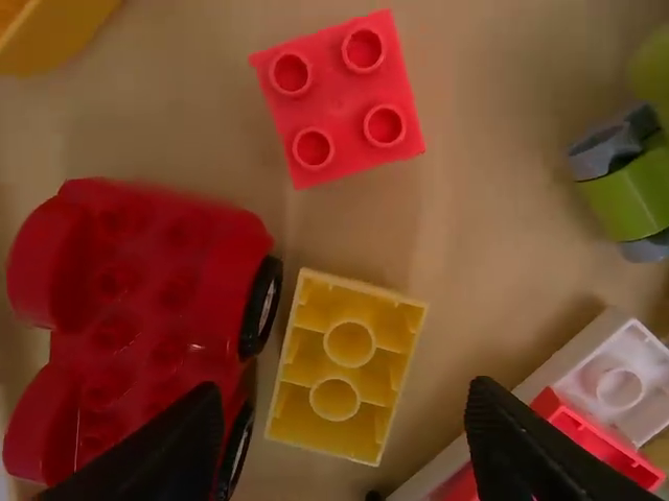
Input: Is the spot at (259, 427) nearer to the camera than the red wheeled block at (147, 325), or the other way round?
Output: the red wheeled block at (147, 325)
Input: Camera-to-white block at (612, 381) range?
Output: 11.4 cm
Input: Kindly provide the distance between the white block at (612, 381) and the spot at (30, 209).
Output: 18.0 cm
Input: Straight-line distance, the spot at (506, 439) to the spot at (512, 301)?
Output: 5.6 cm
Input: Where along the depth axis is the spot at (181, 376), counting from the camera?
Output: 10.5 cm
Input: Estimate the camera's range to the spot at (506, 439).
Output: 7.3 cm
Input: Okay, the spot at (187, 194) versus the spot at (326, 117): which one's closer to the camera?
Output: the spot at (326, 117)
